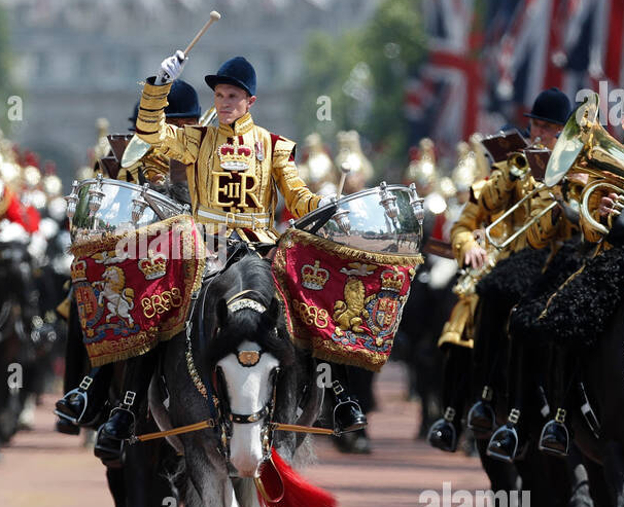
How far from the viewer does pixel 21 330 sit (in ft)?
93.1

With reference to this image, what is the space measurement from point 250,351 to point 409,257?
1.23 meters

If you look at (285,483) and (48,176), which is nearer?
(285,483)

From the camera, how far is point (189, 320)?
14.0 metres

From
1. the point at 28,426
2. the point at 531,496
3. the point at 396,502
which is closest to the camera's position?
the point at 531,496

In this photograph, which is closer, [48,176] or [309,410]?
[309,410]

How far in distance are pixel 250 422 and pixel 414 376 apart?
80.6 feet

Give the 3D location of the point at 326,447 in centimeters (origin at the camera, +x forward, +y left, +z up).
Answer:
(3182, -16, -203)

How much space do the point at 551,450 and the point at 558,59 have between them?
2353cm

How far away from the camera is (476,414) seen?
16.9m

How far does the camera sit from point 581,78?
123 feet

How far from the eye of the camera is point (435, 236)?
24.9 metres

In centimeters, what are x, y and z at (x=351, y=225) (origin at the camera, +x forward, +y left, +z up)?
(1413, -18, 13)

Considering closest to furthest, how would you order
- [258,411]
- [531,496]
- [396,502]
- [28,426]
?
1. [258,411]
2. [531,496]
3. [396,502]
4. [28,426]

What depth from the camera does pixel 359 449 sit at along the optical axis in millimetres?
30423

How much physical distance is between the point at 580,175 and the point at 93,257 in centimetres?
302

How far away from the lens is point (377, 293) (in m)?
14.2

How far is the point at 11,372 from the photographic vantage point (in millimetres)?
28965

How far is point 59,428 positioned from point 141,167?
138 cm

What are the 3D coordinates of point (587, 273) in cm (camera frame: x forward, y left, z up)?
(1540, -138, -10)

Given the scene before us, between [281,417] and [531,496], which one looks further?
[531,496]

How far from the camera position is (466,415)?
17.6 m

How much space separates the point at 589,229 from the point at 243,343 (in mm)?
3048
